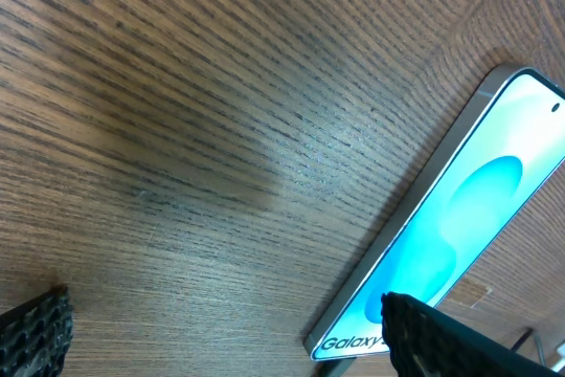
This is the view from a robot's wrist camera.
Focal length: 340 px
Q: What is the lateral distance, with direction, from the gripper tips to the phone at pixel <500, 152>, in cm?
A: right by 10.1 cm
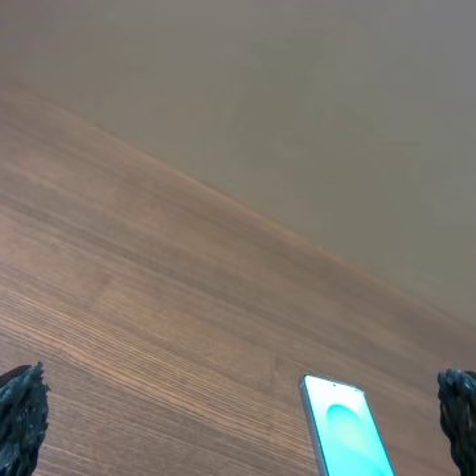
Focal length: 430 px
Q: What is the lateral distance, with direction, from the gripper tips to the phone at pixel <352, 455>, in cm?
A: right by 7.9 cm
